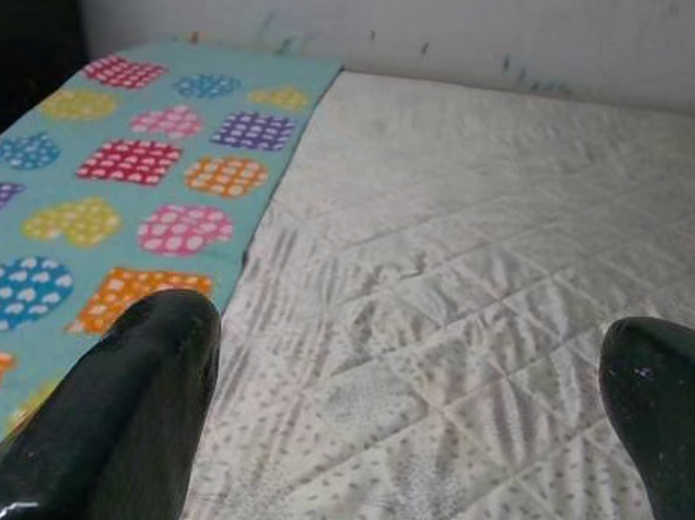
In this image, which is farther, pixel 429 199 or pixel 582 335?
pixel 429 199

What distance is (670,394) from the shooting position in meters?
0.08

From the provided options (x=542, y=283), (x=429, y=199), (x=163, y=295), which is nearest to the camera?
(x=163, y=295)

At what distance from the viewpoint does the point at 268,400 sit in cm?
59.3

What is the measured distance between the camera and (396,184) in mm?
972

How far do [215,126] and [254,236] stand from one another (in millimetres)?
344

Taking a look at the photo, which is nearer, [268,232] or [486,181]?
[268,232]

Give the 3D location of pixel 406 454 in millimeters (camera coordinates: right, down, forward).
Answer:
(54, 177, 546)

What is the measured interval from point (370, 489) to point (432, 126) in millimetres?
798

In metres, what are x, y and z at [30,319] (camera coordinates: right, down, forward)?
(-0.341, 0.065, 0.671)

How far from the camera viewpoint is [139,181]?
92.5cm

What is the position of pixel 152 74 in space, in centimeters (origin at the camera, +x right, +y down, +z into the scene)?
(-38.1, -36.2, 124.2)

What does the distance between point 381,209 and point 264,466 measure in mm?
468

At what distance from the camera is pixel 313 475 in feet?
1.72

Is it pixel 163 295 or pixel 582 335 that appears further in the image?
pixel 582 335

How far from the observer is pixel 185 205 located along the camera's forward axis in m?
0.88

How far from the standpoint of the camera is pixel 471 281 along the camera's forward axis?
0.77 m

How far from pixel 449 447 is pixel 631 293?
1.205 feet

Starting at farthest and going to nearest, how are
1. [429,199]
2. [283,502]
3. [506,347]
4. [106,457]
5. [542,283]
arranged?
1. [429,199]
2. [542,283]
3. [506,347]
4. [283,502]
5. [106,457]

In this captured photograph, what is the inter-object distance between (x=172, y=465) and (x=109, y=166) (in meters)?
0.95

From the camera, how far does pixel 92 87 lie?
1.16 metres

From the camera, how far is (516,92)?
1.37m

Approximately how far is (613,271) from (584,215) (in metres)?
0.14
